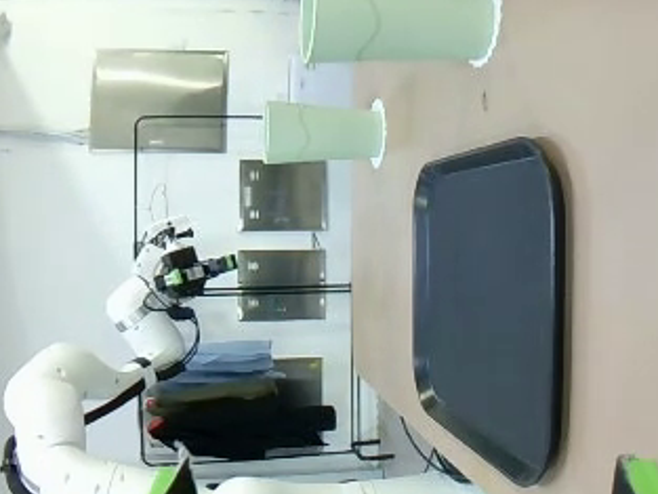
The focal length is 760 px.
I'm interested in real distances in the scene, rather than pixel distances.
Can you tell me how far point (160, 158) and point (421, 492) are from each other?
361.0 cm

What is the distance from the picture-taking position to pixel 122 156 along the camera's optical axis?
433.5 centimetres

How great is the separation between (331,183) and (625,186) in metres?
4.104

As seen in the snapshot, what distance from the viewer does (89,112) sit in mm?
4313

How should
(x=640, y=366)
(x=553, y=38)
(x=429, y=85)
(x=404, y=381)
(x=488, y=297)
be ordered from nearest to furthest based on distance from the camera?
(x=640, y=366) → (x=553, y=38) → (x=488, y=297) → (x=429, y=85) → (x=404, y=381)

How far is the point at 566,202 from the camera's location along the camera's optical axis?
51.0cm

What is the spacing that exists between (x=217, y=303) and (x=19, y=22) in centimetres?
210.3

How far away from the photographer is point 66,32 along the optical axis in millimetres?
4312

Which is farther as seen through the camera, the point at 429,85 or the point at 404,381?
the point at 404,381

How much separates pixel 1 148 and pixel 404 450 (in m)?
2.897

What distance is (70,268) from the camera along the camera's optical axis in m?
4.268

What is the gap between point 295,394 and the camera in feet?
14.483

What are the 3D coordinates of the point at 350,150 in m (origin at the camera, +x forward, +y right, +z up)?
(1.042, 0.028, 0.133)

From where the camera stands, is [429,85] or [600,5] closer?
[600,5]

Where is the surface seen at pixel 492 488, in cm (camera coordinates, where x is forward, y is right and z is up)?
(63.9, 14.2, -21.3)

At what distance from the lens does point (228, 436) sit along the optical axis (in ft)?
13.909

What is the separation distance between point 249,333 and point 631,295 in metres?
4.050

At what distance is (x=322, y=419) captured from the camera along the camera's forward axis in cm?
434.0

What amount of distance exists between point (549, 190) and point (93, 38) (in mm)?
4312

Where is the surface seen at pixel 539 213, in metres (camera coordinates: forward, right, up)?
(0.534, 0.151, 0.025)

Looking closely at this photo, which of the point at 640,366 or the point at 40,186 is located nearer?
the point at 640,366

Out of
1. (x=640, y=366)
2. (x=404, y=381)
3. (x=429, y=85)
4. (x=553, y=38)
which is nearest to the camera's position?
(x=640, y=366)

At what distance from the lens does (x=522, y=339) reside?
0.567 meters
